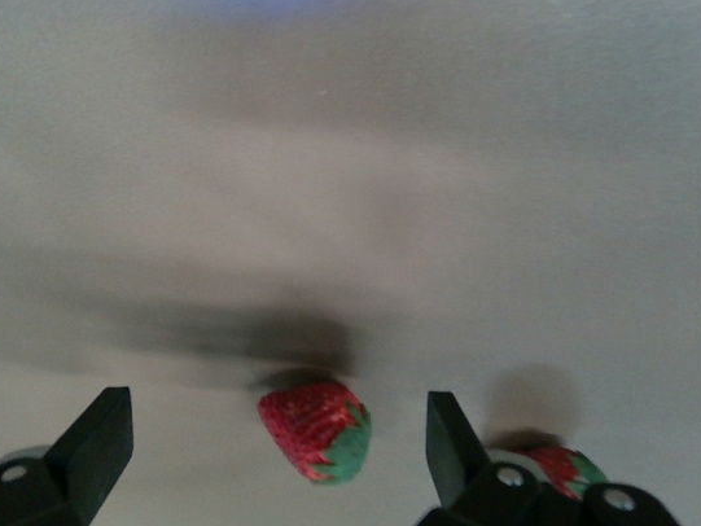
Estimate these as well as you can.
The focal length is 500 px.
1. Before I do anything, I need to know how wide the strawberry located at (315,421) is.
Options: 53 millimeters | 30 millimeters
30 millimeters
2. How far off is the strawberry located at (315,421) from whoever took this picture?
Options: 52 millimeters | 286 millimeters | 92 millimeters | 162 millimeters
162 millimeters
